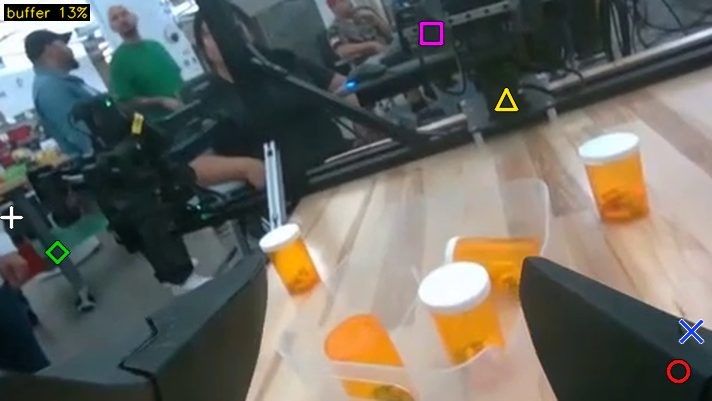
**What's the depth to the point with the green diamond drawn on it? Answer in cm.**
roughly 321.4 cm

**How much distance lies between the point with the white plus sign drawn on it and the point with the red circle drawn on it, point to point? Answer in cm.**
roughly 380.3 cm

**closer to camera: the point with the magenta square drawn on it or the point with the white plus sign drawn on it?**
the point with the magenta square drawn on it

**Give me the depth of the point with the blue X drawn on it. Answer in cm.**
roughly 7.1 cm

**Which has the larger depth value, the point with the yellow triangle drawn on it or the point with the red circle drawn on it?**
the point with the yellow triangle drawn on it

